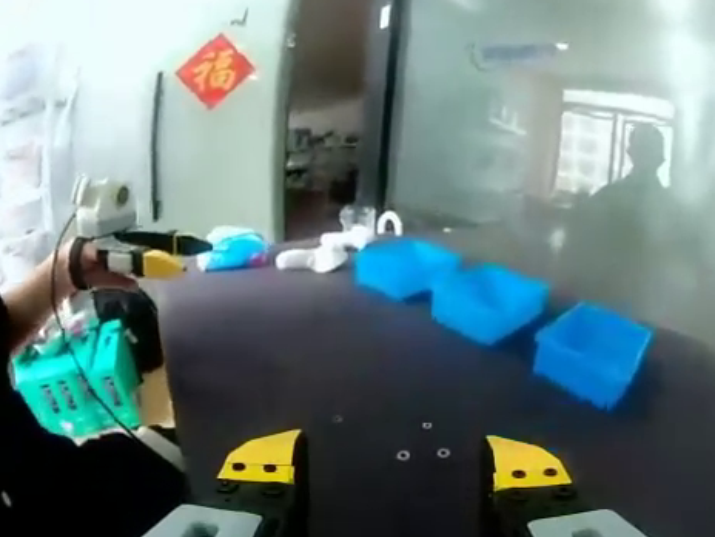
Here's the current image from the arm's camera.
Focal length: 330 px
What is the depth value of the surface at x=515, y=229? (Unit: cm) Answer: 68.5 cm
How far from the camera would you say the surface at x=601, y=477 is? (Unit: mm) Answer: 170 mm
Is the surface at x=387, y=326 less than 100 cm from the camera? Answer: yes
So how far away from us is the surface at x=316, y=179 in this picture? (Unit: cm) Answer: 172.7 cm
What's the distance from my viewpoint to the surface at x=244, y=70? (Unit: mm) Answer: 1469 mm
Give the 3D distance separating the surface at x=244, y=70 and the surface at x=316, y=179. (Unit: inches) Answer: 30.3 in
